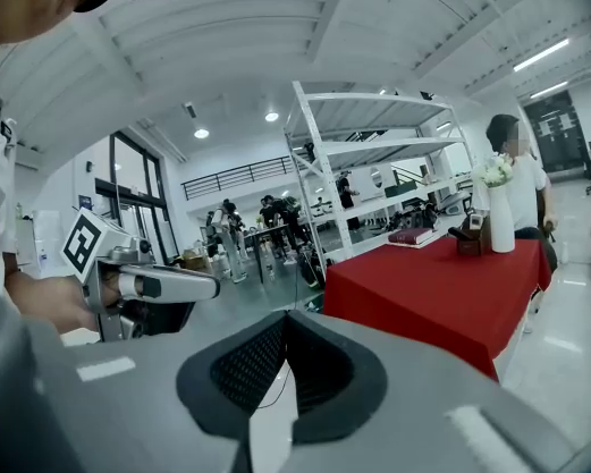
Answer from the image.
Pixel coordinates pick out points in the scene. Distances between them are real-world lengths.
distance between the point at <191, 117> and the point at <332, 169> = 4.77 m
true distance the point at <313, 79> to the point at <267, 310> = 2.82 m
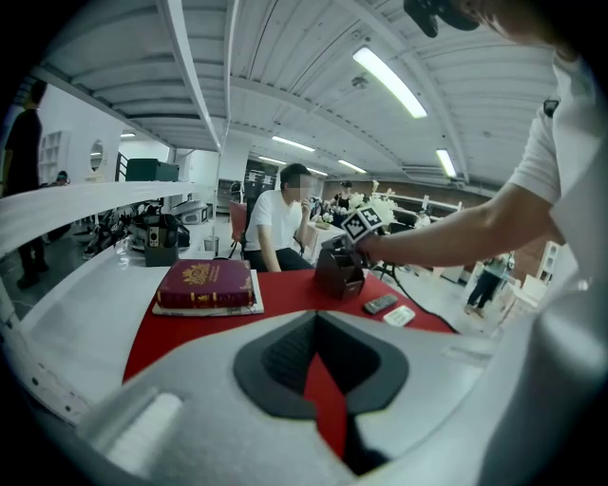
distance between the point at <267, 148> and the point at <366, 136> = 3.63 m
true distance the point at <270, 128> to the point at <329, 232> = 3.56 m
